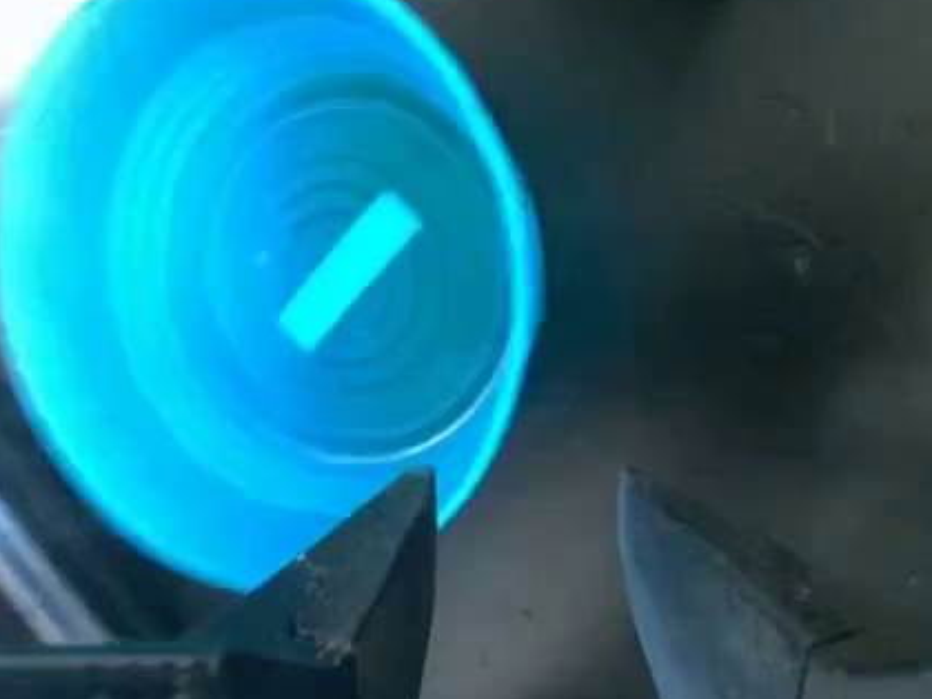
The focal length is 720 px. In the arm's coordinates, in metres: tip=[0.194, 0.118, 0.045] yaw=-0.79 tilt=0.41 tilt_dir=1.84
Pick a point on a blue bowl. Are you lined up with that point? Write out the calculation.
Blue bowl: at (262, 318)
Spot straight below the gripper: (601, 420)
Offset right in the picture ≈ -0.090 m
Offset up in the picture ≈ 0.022 m
Picture right, in the arm's axes = (cos(yaw), sin(yaw)) = (cos(-0.79), sin(-0.79)) = (0.704, -0.710)
Picture up, in the arm's axes = (-sin(yaw), cos(yaw)) = (0.710, 0.704)
Move = offset right × picture right + offset up × picture up = -0.090 × (0.704, -0.710) + 0.022 × (0.710, 0.704) = (-0.048, 0.079) m
New position = tip + move = (0.194, 0.118) + (-0.048, 0.079) = (0.146, 0.197) m
Distance to move = √((-0.048)² + 0.079²) = 0.092 m
Lined up (within 0.02 m)? 0.092 ≥ 0.02, so no
